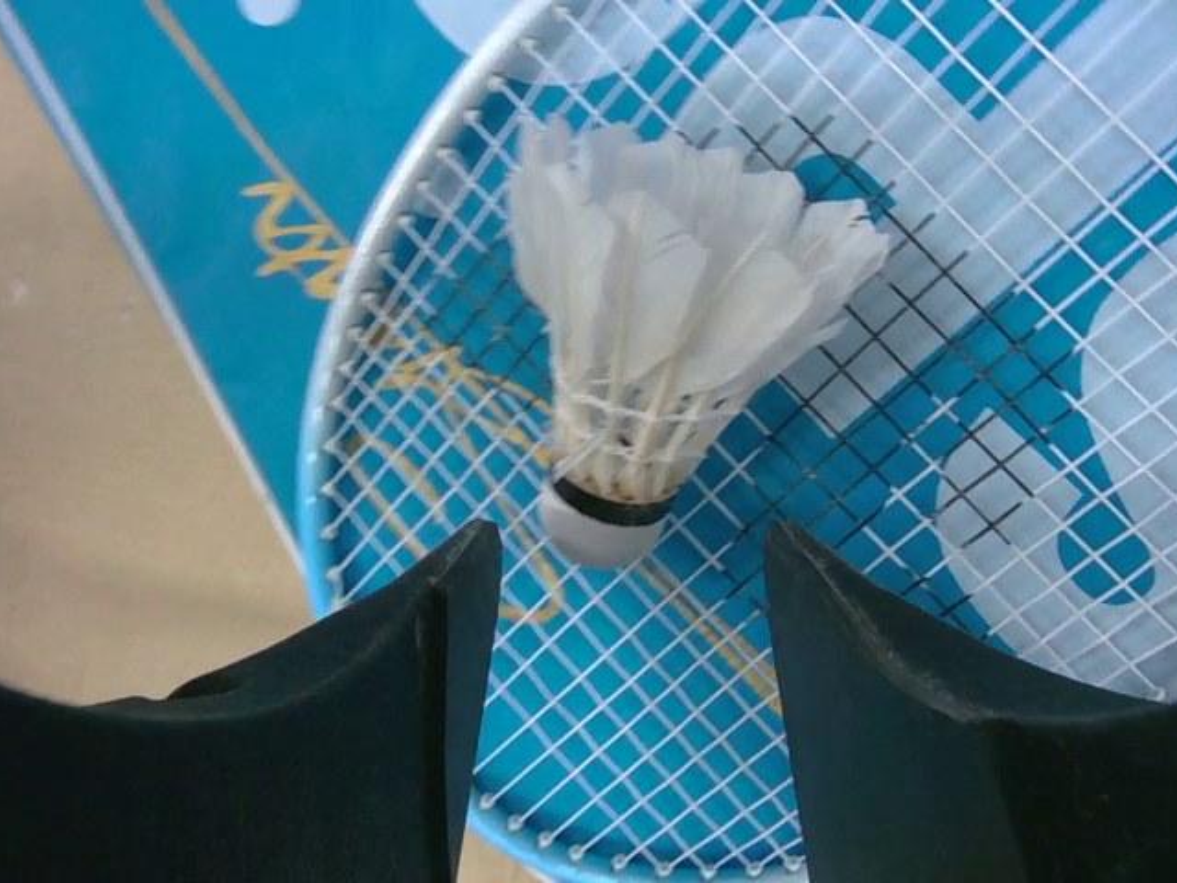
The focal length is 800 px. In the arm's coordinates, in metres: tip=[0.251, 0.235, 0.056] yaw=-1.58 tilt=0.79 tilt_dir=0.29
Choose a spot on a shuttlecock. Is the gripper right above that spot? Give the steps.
Shuttlecock: at (692, 275)
Where the gripper would land: (631, 535)
Offset right in the picture ≈ 0.016 m
Offset up in the picture ≈ 0.046 m
Picture right, in the arm's axes = (cos(yaw), sin(yaw)) = (cos(-1.58), sin(-1.58)) = (-0.009, -1.000)
Picture up, in the arm's axes = (-sin(yaw), cos(yaw)) = (1.000, -0.009)
Move = offset right · picture right + offset up · picture up = 0.016 · (-0.009, -1.000) + 0.046 · (1.000, -0.009) = (0.046, -0.016) m
New position = tip + move = (0.251, 0.235) + (0.046, -0.016) = (0.297, 0.219) m
Length of the move = √(0.046² + (-0.016)²) = 0.049 m
Lined up (within 0.02 m)? 0.049 ≥ 0.02, so no
